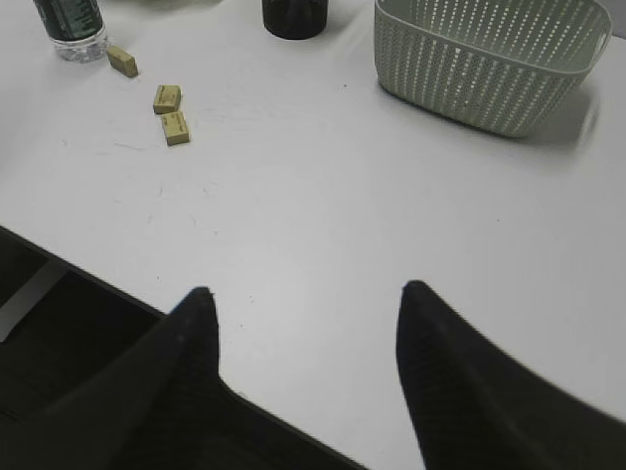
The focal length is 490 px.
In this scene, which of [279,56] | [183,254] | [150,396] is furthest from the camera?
[279,56]

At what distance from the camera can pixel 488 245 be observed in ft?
1.328

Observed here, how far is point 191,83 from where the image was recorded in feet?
1.676

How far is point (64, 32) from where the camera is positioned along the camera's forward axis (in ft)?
1.618

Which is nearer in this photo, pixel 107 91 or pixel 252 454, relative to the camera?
pixel 107 91

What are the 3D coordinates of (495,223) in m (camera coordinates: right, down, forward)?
(0.157, -0.010, 0.420)

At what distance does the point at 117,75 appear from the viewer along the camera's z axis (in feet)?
1.686

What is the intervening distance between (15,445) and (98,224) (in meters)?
0.374

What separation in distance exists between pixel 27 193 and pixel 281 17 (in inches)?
12.67

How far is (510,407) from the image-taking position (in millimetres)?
71

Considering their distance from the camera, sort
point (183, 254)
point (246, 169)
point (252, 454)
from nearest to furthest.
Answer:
1. point (183, 254)
2. point (246, 169)
3. point (252, 454)

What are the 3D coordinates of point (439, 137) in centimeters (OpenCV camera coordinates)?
(12.5, -9.6, 47.8)

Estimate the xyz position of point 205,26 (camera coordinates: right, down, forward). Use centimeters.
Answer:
(-12.7, -24.6, 56.9)

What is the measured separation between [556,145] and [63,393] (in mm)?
1017

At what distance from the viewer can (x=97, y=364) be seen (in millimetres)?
1061

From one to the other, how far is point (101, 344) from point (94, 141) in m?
0.752

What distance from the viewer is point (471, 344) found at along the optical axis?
0.294 ft

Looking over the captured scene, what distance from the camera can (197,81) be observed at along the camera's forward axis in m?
0.513

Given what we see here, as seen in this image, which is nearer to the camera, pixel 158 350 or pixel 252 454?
pixel 158 350

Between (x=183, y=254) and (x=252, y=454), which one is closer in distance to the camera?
(x=183, y=254)

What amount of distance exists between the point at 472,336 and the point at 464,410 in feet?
0.056

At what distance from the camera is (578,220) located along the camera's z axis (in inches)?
16.69

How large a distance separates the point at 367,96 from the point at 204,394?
449mm
